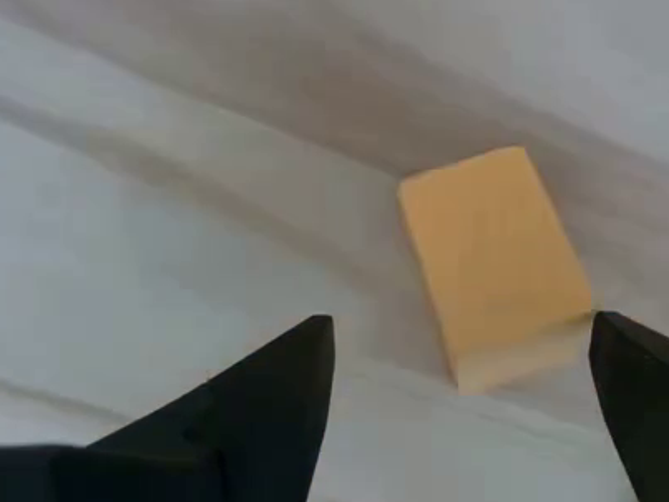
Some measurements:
Of the two, the lone orange block at [497, 260] and the point at [477, 408], which is closest to the camera?
Answer:
lone orange block at [497, 260]
What's the z-distance of the point at [412, 414] from the camera (inches)?
Answer:
5.6
Give the depth of the point at [47, 19] relative to the camera. Report lengths in inches.
Answer:
4.4
Assess if the point at [130, 419] is at a larger distance from the camera than the point at [198, 37].
Answer:
Yes
How far is the point at [47, 19] away from the point at [123, 241] (inches)?
Answer:
1.8
